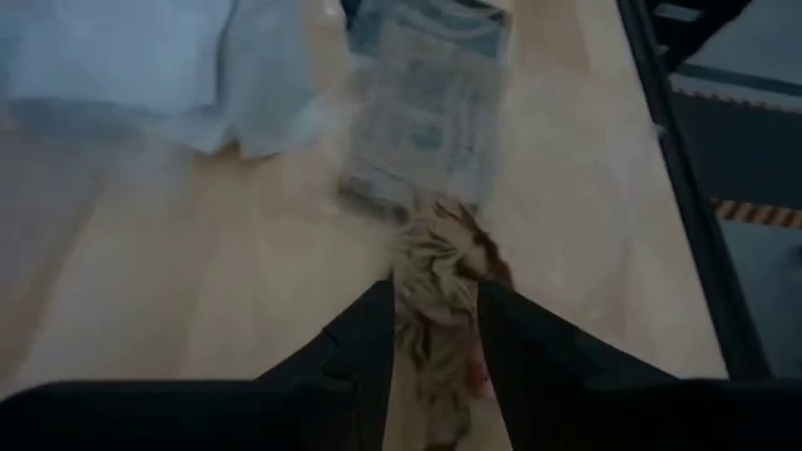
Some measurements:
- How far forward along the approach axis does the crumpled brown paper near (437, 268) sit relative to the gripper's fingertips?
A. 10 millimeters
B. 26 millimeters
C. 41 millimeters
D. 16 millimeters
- B
